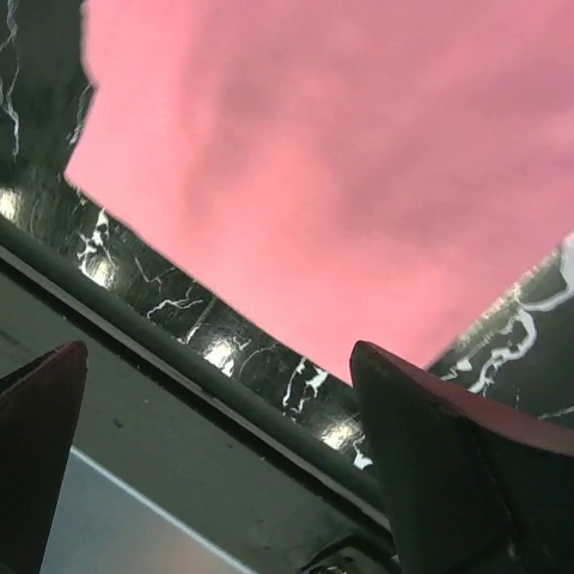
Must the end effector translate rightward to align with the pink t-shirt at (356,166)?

Yes

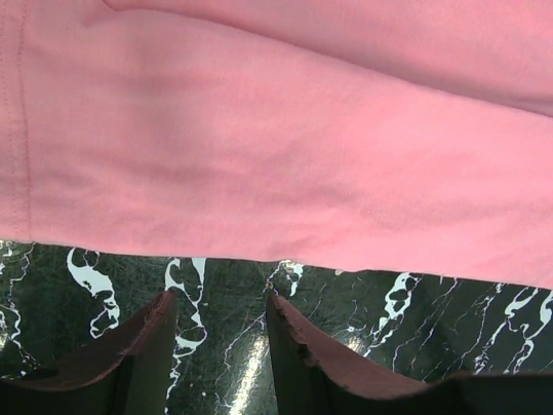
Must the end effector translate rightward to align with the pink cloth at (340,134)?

Yes

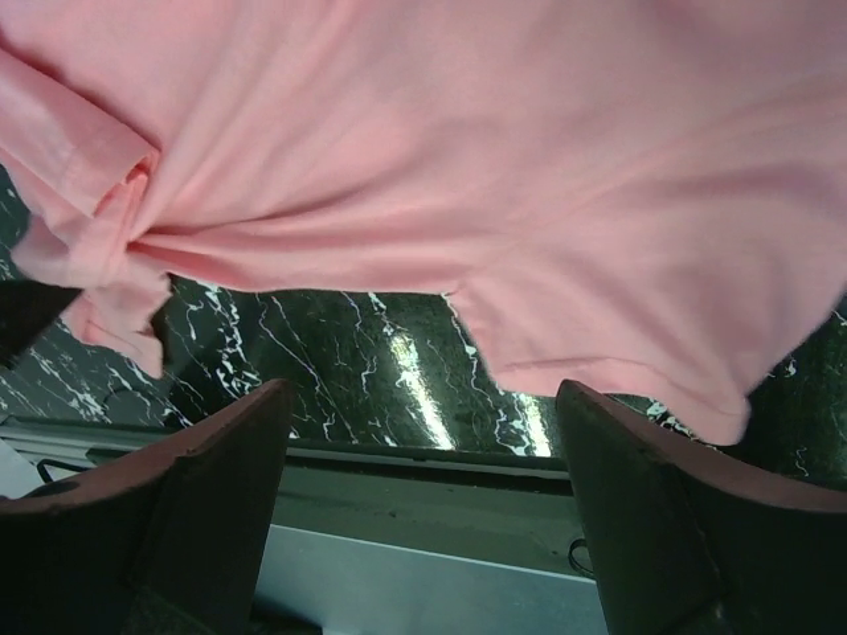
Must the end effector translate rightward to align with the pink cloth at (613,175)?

Yes

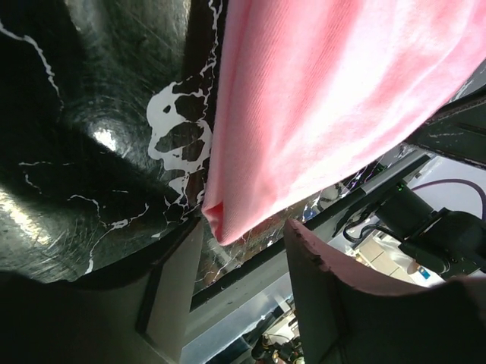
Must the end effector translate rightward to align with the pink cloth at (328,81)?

Yes

